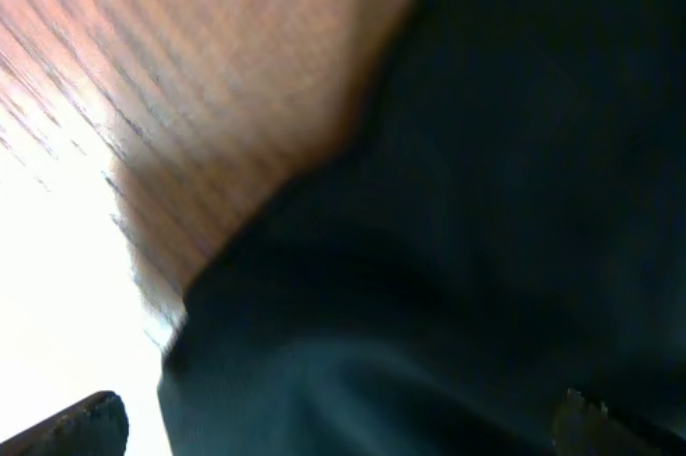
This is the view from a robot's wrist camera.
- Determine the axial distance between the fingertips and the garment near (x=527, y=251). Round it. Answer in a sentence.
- Measured along the approach axis, the fingertips are short of the garment near (x=527, y=251) by 5cm.
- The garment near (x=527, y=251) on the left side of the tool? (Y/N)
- N.
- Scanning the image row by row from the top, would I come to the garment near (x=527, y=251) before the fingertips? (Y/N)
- Y.
